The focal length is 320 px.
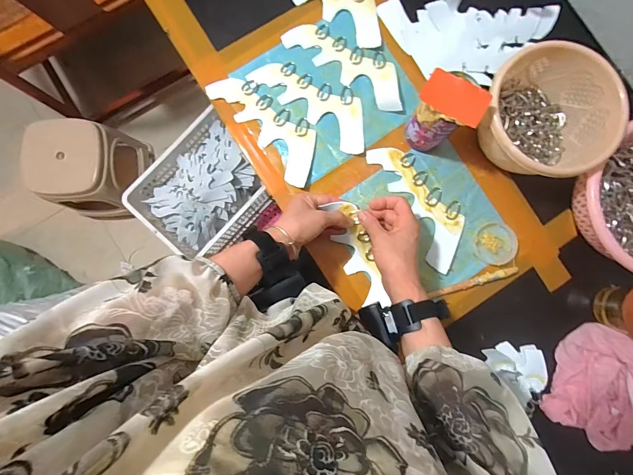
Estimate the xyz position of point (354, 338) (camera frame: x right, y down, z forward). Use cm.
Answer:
(3.5, 9.4, 30.1)

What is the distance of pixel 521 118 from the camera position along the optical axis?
0.50m

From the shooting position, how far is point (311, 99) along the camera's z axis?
20.30 inches

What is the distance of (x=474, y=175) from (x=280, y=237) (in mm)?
340

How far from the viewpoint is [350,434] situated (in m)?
0.20

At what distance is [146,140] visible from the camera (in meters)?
1.20

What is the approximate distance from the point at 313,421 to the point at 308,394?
0.060 ft

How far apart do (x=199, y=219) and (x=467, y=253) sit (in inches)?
32.63

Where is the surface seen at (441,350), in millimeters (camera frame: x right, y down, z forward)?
(133, 120, 342)

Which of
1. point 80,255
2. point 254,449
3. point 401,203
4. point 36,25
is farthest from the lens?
point 80,255

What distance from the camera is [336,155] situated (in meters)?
0.51

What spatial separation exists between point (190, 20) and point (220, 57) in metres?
0.07

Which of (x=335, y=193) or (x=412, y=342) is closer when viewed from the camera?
(x=412, y=342)

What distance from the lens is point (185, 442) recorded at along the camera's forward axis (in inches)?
5.99

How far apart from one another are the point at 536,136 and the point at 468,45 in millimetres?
179

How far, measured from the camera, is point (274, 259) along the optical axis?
374mm

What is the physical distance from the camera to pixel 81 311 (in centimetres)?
27.3

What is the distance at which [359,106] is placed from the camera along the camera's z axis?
20.33 inches

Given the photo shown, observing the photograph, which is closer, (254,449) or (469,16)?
(254,449)

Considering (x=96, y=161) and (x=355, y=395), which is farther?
(x=96, y=161)

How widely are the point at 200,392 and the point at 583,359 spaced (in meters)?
0.55

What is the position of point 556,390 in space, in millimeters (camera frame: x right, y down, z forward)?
(359, 230, 483)

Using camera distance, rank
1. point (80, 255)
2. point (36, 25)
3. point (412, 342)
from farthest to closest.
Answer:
point (80, 255) > point (36, 25) > point (412, 342)
